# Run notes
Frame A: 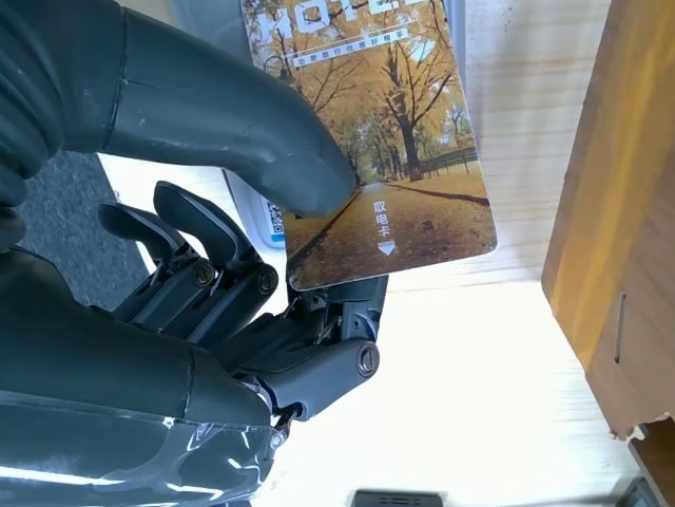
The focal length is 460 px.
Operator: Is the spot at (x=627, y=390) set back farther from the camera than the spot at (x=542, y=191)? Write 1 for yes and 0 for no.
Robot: 0
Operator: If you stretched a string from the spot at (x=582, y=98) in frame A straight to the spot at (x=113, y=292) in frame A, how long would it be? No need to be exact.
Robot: About 46 inches
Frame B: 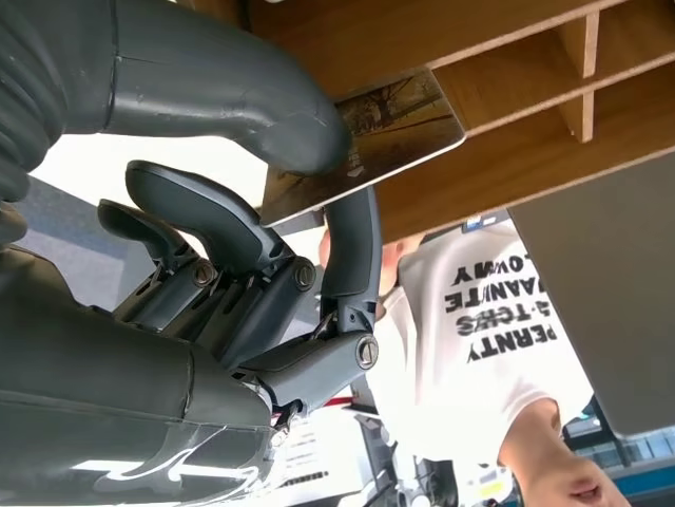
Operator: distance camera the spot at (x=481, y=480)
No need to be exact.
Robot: About 69 inches
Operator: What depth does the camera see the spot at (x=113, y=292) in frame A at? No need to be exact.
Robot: About 45 inches
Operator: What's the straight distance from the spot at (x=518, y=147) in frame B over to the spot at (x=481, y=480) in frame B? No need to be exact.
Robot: About 75 inches
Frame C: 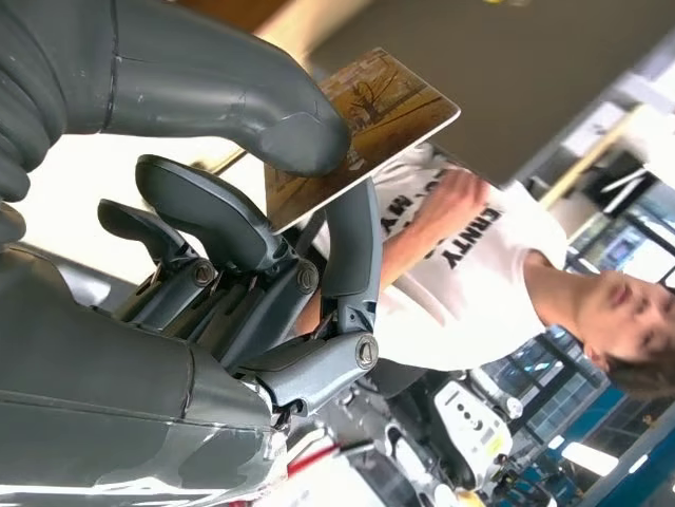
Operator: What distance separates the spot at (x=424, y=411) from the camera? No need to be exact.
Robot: About 74 inches
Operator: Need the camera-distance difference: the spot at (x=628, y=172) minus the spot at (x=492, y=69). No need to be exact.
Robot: About 95 inches
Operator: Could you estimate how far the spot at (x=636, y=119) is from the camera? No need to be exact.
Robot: About 104 inches
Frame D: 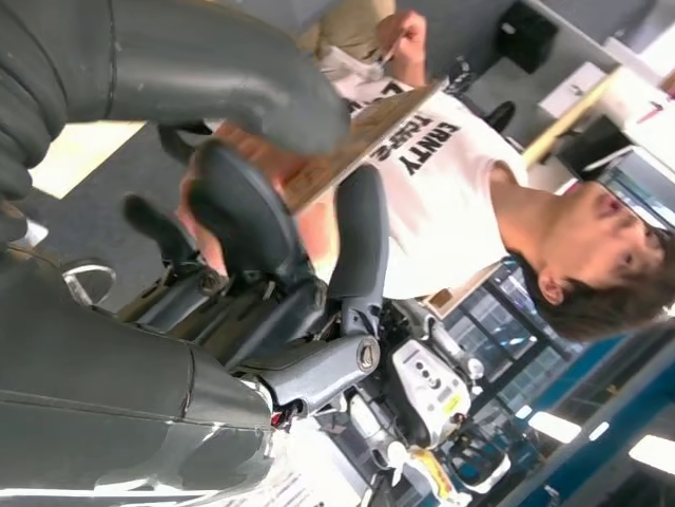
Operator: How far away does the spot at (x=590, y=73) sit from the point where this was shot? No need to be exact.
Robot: About 98 inches
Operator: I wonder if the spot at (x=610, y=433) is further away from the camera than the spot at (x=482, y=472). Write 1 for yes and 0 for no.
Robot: 1
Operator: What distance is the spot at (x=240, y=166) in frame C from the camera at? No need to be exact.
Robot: About 20 inches
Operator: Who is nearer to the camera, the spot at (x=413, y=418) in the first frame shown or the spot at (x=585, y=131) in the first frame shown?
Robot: The spot at (x=585, y=131) in the first frame shown
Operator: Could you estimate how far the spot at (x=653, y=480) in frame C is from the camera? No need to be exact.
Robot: About 131 inches
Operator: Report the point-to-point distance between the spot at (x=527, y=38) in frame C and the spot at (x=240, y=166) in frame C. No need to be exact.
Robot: About 12 inches
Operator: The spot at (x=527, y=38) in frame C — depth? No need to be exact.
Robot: About 14 inches
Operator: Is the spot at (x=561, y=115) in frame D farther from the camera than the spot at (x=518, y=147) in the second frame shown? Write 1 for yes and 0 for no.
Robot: 1
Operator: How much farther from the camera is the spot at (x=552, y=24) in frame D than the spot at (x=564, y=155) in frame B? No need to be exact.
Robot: 95 inches
